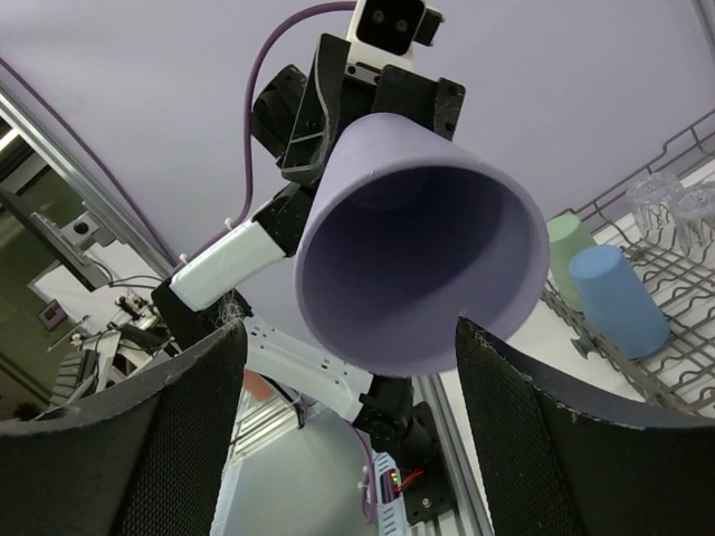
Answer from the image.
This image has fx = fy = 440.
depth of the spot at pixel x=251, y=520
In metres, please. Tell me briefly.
Roughly 0.772 metres from the viewpoint.

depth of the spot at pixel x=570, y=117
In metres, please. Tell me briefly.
Roughly 0.763 metres from the viewpoint.

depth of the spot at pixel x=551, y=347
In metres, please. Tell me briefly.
Roughly 0.644 metres from the viewpoint.

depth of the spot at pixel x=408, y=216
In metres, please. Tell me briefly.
Roughly 0.243 metres from the viewpoint.

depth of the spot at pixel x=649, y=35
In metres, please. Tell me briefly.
Roughly 0.715 metres from the viewpoint.

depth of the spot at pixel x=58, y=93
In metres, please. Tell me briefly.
Roughly 0.719 metres from the viewpoint.

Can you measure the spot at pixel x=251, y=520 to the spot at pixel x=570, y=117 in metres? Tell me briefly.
I'd say 0.911 metres.

